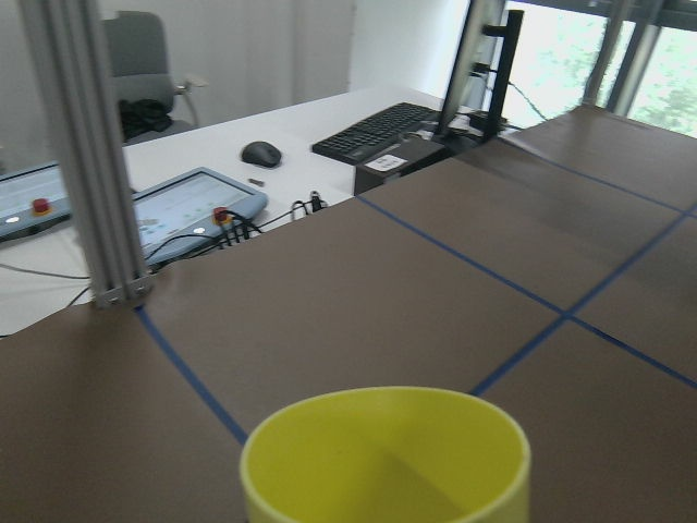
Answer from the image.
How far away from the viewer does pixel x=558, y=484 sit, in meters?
The camera is 0.445 meters from pixel x=558, y=484.

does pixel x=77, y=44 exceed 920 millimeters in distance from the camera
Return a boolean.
False

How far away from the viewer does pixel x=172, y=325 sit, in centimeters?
It's about 59.5 centimeters away.

